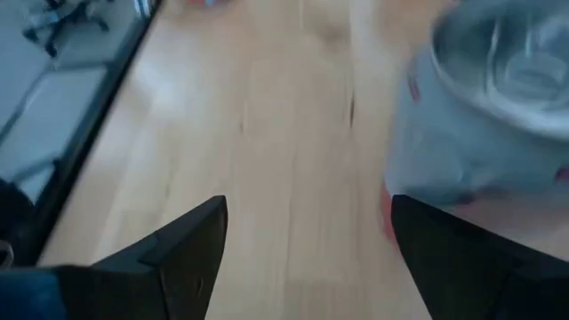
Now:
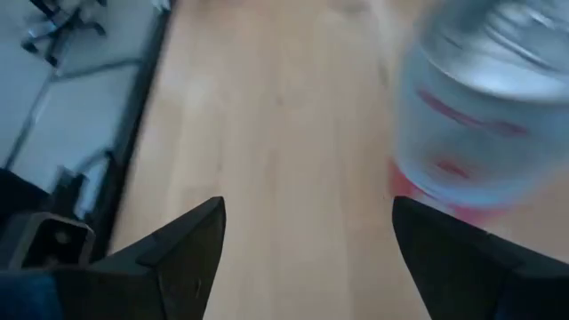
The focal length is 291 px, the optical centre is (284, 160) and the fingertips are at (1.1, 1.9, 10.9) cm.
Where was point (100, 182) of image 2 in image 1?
[36, 196]
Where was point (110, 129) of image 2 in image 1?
[66, 136]
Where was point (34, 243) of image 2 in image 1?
out of view
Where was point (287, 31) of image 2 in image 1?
[262, 53]
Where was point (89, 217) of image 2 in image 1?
[16, 235]
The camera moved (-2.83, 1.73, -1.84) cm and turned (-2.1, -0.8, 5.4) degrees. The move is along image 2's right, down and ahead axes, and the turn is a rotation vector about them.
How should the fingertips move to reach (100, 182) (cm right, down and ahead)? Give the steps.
In image 1: (36, 196)
Lens distortion: small
Without the rotation = (36, 196) rotated by (2.1, 0.8, -5.4) degrees = (48, 207)
Parallax in x = 48 − 100 = -52 px
Pixels from centre = 48 − 284 = -236 px
Depth = (focal length × move right − pixels from centre × move ahead) ÷ parallax = (291 × (-2.83) − (-236) × (-1.84)) ÷ (-52) = (-823.53 − 434.24) ÷ (-52) = -1257.77 ÷ (-52) = 24.2 cm
Right of the camera ≈ -15.5 cm
Down from the camera ≈ 1.8 cm
Offset = (right, down, depth) − fingertips = (-15.5, 1.8, 24.2) − (1.1, 1.9, 10.9) = (-16.6, -0.1, 13.3) cm
Between the fingers? no
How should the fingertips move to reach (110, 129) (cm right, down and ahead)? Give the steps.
In image 1: (66, 136)
Lens distortion: small
Without the rotation = (66, 136) rotated by (2.1, 0.8, -5.4) degrees = (70, 146)
Parallax in x = 70 − 110 = -40 px
Pixels from centre = 70 − 284 = -214 px
Depth = (focal length × move right − pixels from centre × move ahead) ÷ parallax = (291 × (-2.83) − (-214) × (-1.84)) ÷ (-40) = (-823.53 − 393.76) ÷ (-40) = -1217.29 ÷ (-40) = 30.4 cm
Right of the camera ≈ -18.3 cm
Down from the camera ≈ -3.3 cm
Offset = (right, down, depth) − fingertips = (-18.3, -3.3, 30.4) − (1.1, 1.9, 10.9) = (-19.4, -5.2, 19.5) cm
Between the fingers? no
